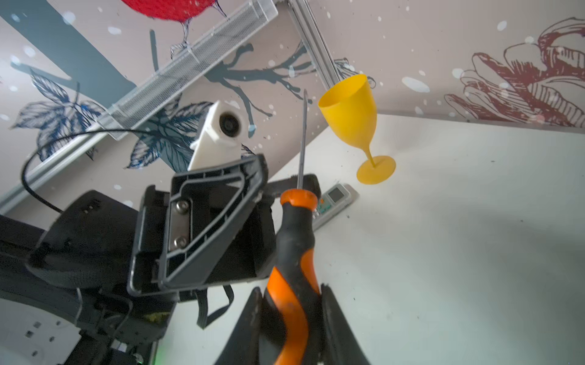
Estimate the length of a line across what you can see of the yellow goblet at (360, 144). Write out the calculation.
Actual size ≈ 18.5 cm
Endpoints: (339, 82), (373, 183)
Apparent size = √((373 − 339)² + (183 − 82)²) = 107 px
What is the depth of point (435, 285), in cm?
23.0
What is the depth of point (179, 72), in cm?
49.7
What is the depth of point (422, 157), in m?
0.363
